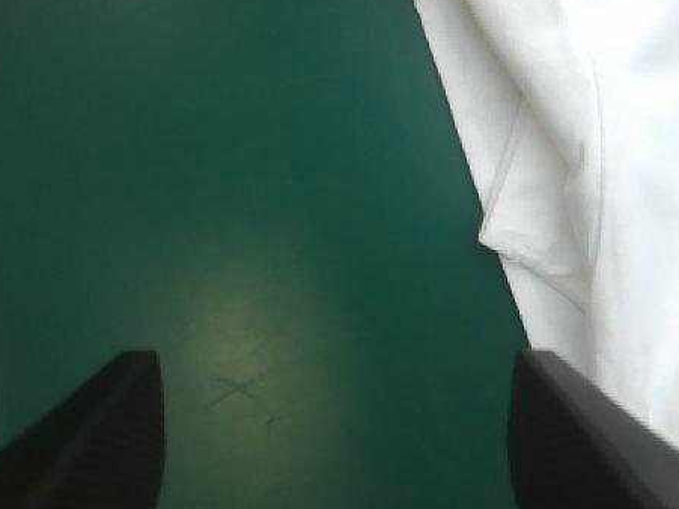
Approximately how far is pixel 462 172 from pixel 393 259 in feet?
0.136

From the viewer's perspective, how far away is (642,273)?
25.5cm

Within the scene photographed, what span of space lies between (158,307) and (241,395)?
4.9 centimetres

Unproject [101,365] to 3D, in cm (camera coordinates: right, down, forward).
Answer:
(-10.0, 4.6, 31.6)

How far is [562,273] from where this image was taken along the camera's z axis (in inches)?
10.37

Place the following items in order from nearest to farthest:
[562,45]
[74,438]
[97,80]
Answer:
[74,438]
[562,45]
[97,80]

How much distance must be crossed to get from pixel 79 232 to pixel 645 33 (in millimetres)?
231

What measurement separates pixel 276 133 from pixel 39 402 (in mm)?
157

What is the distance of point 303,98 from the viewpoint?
0.283 meters

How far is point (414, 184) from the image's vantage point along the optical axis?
275 mm

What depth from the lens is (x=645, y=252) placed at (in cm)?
25.6

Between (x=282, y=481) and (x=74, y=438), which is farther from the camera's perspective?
(x=282, y=481)

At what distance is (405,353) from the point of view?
0.927ft

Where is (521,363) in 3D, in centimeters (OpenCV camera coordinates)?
(2.7, 1.6, 11.4)

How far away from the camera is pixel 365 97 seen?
0.907ft

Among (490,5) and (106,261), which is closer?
(490,5)

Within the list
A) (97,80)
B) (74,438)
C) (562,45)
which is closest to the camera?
(74,438)

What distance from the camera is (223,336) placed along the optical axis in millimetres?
301

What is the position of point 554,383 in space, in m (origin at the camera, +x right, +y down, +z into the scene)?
(0.029, 0.018, 0.104)

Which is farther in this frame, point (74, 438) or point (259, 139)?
point (259, 139)

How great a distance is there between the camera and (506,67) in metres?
0.249

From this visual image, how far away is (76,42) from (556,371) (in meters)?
0.263

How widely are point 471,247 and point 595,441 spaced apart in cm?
18.5
